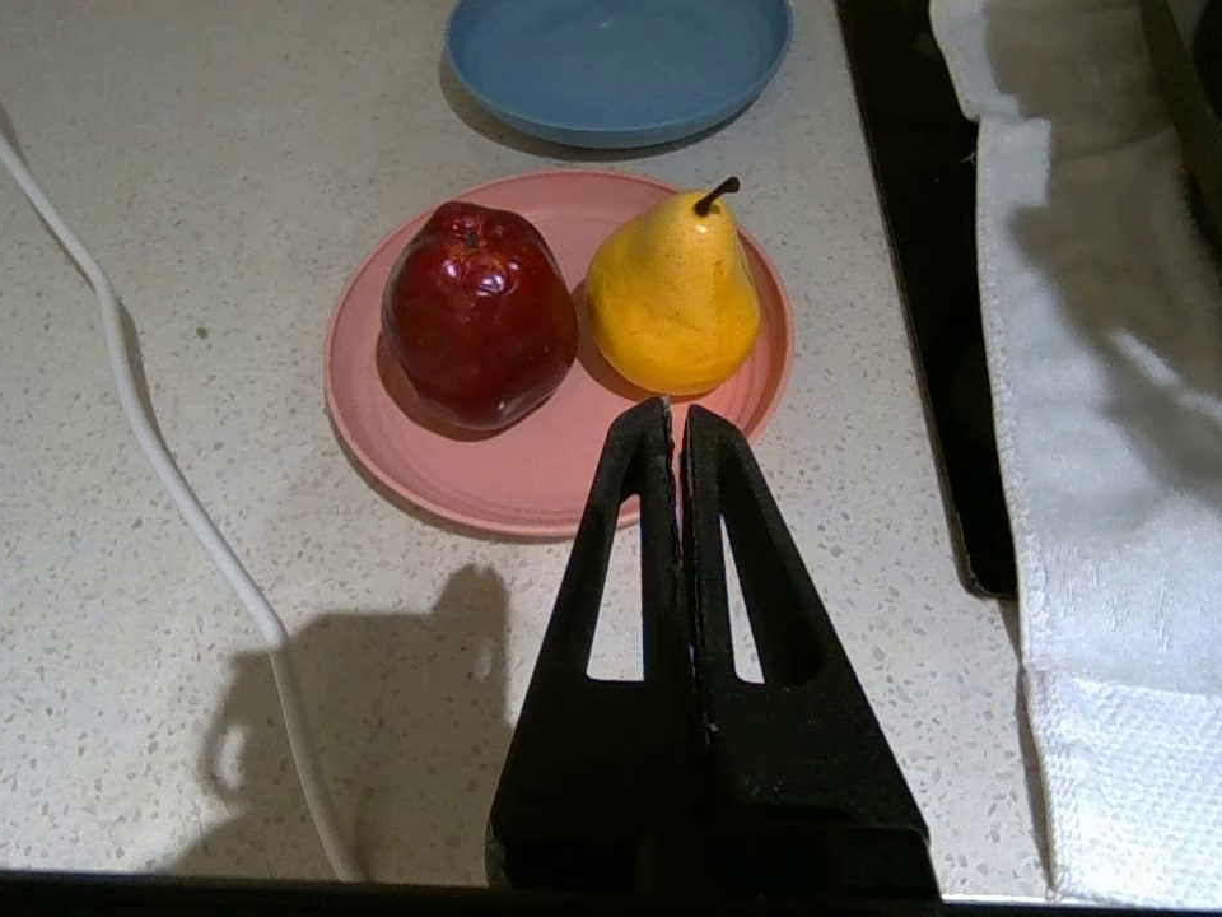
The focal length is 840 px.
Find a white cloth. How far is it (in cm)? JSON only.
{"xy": [1143, 510], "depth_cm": 31.8}
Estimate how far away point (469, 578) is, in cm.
33.3
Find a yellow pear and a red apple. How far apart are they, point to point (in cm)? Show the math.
Yellow pear: pixel (676, 293), depth ≈ 31.3 cm
Red apple: pixel (477, 312), depth ≈ 30.2 cm
Offset in the image plane ≈ 7.3 cm
Depth offset = 31.3 − 30.2 = 1.1 cm
Straight-line distance = √(offset in the image plane² + depth offset²) = √(7.3² + 1.1²) = 7.4 cm
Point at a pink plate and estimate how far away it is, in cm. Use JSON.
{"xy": [519, 473], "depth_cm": 35.2}
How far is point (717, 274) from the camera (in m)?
0.308
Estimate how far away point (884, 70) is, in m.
0.493
